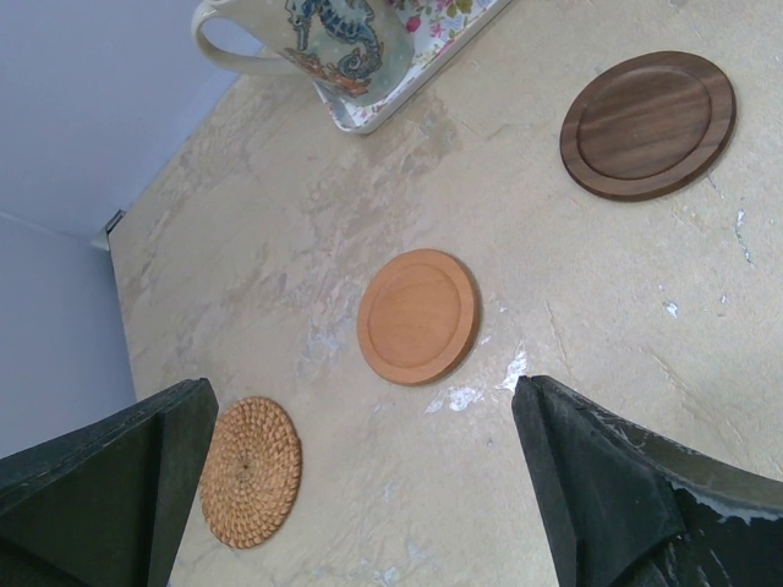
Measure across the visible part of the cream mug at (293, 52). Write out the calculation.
Physical span ≈ 15.9 cm
Edges: (202, 52), (412, 52)
Span in pixels = 412 - 202 = 210 px
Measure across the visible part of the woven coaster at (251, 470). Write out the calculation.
Physical span ≈ 10.7 cm
Edges: (231, 545), (273, 401)
Span in pixels = √((273 - 231)² + (545 - 401)²) = 150 px
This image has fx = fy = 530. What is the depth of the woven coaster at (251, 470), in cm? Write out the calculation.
Distance from the camera = focal length × physical span / span in pixels = 530 × 10.7 / 150 = 37.8 cm
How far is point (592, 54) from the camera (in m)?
0.326
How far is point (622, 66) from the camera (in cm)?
30.6
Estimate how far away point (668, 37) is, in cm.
30.0
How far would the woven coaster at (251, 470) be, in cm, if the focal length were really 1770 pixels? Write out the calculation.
Distance from the camera = focal length × physical span / span in pixels = 1770 × 10.7 / 150 = 126.3 cm
